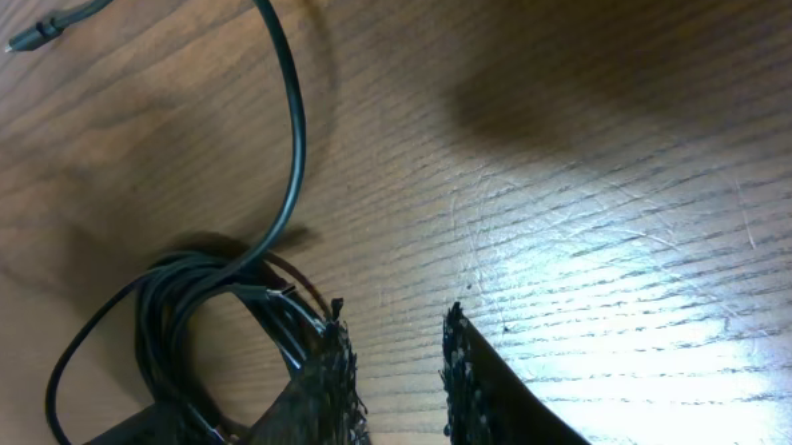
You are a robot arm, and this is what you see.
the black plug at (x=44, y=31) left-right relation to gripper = left
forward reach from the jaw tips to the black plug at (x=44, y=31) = 15 centimeters
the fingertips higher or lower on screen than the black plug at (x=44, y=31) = lower
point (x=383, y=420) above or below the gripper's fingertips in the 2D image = below
